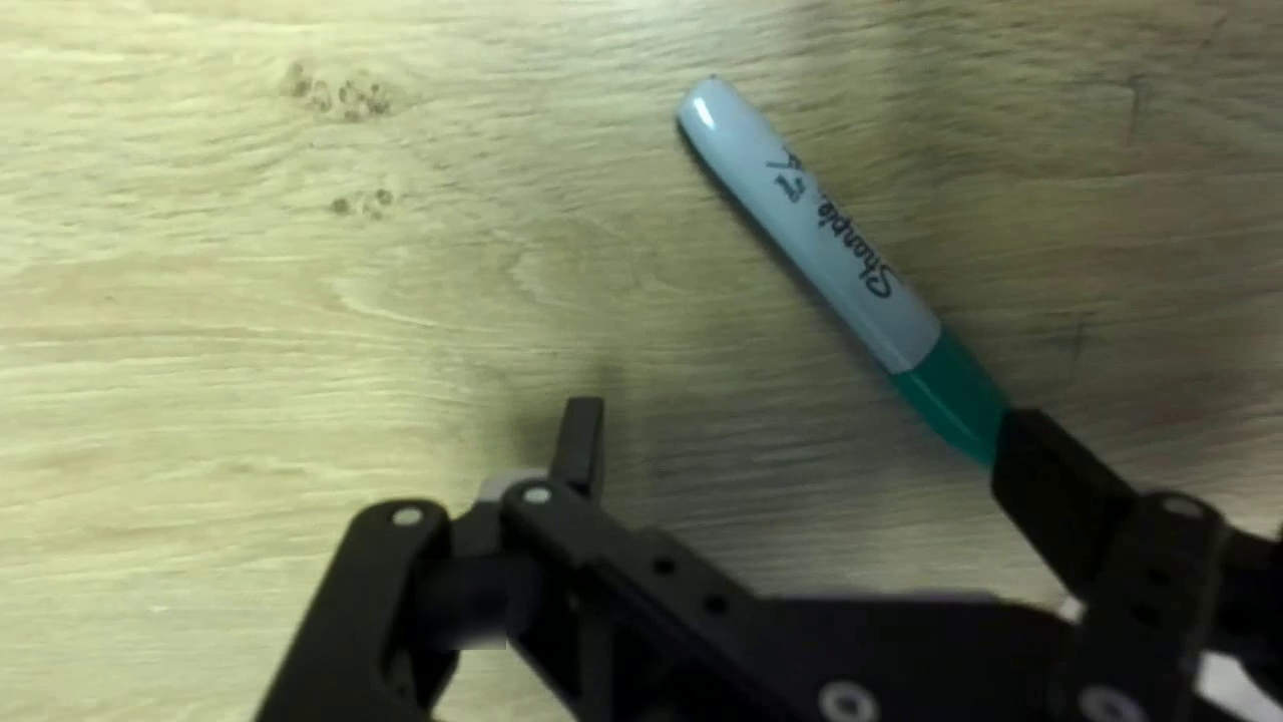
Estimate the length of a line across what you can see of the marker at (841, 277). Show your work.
Real size ≈ 1.7 cm
Edges: (821, 296), (875, 248)
Size in pixels = sqrt((875 - 821)^2 + (296 - 248)^2) = 72 px
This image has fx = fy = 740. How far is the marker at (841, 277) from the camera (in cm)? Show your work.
Depth = focal length * real size / size in pixels = 740 * 1.7 / 72 = 17.5 cm
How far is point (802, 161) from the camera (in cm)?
18.6
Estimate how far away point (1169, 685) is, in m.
0.071
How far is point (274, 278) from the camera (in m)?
0.203
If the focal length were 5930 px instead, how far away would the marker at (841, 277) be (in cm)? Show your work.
Depth = focal length * real size / size in pixels = 5930 * 1.7 / 72 = 140.0 cm
